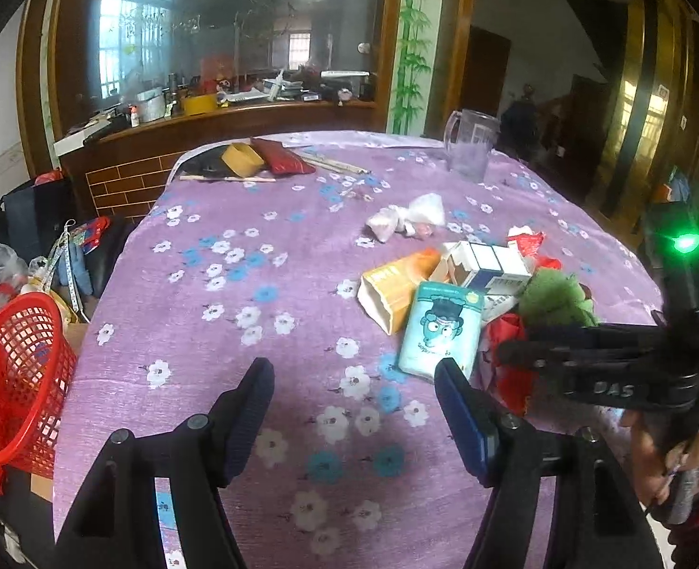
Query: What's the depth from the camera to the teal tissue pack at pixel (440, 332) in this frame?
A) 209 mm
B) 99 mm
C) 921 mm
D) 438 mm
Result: A
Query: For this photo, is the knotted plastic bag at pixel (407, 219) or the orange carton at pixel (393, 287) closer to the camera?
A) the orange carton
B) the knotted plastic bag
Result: A
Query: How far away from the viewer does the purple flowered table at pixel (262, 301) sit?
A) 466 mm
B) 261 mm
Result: B
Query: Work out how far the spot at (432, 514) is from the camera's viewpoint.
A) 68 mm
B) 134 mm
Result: B
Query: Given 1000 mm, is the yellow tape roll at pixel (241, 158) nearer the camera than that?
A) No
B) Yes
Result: B
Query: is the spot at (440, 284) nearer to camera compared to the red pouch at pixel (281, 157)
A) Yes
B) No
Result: A
